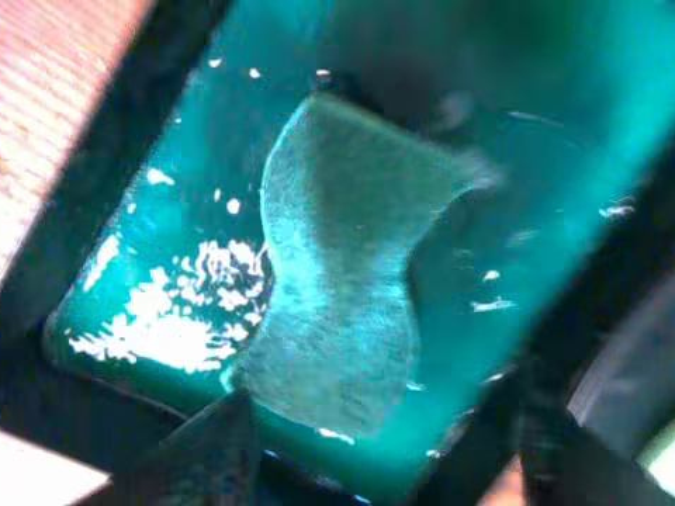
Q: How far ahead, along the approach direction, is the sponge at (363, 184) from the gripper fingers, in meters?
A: 0.089 meters
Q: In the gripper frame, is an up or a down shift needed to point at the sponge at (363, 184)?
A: up
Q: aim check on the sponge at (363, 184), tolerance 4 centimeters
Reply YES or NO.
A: YES
